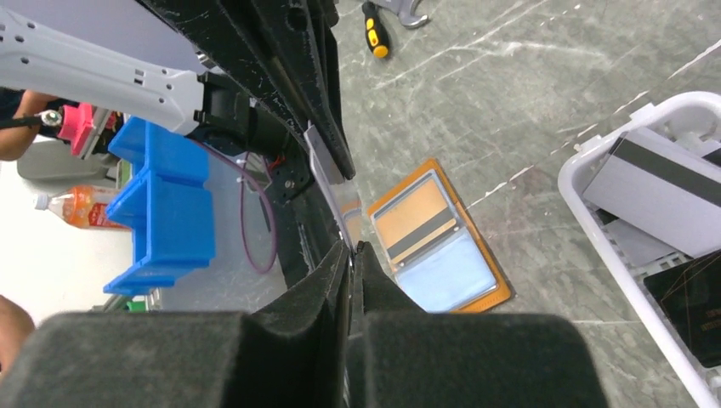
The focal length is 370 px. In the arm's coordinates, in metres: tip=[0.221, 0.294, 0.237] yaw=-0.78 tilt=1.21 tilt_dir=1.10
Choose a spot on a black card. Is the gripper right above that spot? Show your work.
Black card: pixel (684, 288)
Where the gripper would land: (527, 270)
Gap right in the picture ≈ 0.102 m
Gap up in the picture ≈ -0.017 m
Picture right, in the arm's axes = (cos(yaw), sin(yaw)) = (cos(-0.78), sin(-0.78)) = (0.711, -0.703)
Picture up, in the arm's axes = (-sin(yaw), cos(yaw)) = (0.703, 0.711)
Move = gap right * picture right + gap up * picture up = 0.102 * (0.711, -0.703) + (-0.017) * (0.703, 0.711) = (0.061, -0.084) m
Goal = tip + move = (0.221, 0.294) + (0.061, -0.084) = (0.282, 0.210) m
Length of the move = sqrt(0.061^2 + (-0.084)^2) = 0.104 m
Lined up (within 0.02 m)? 0.104 >= 0.02, so no
